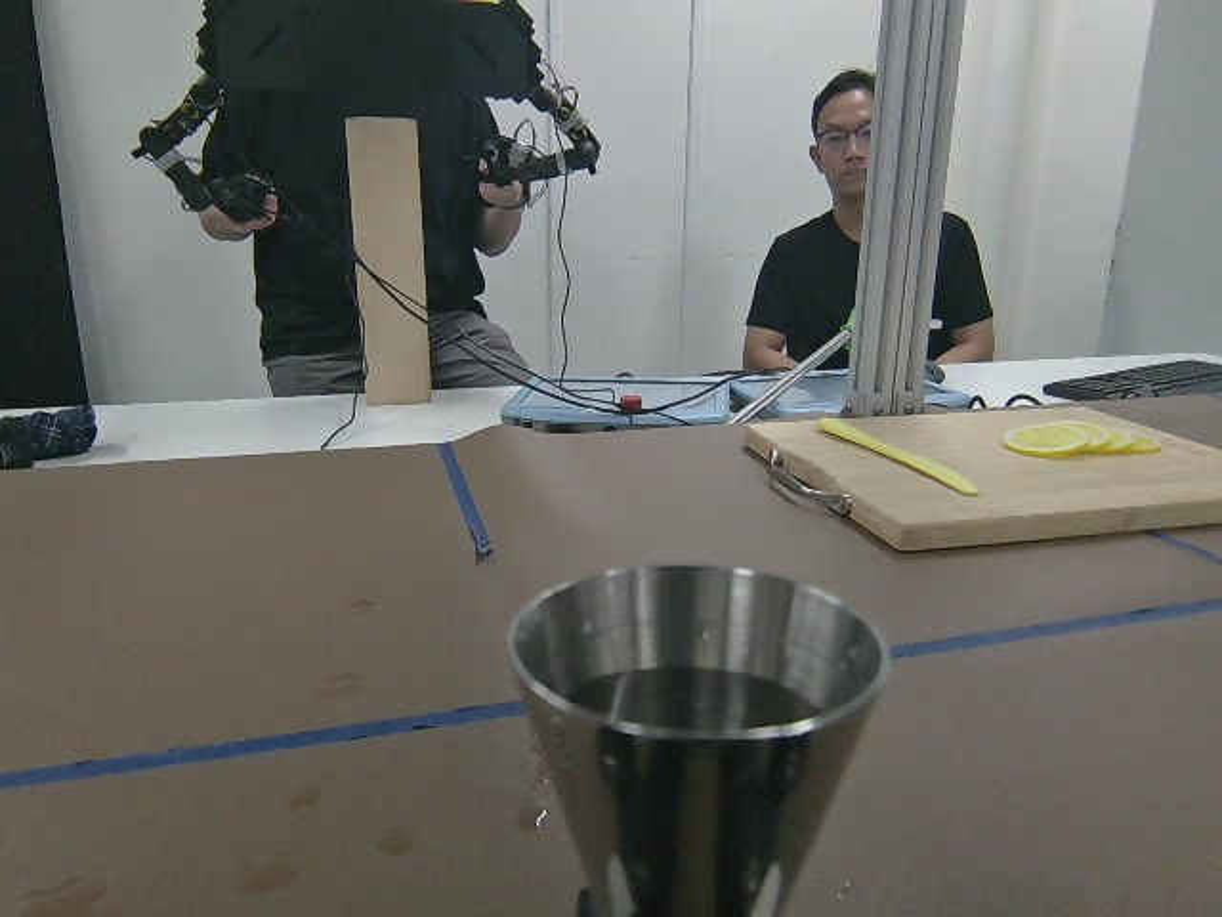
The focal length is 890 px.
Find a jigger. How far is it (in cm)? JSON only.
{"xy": [697, 698], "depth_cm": 13.3}
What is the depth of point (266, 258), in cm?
160.0
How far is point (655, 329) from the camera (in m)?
2.773
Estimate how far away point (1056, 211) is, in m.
2.531
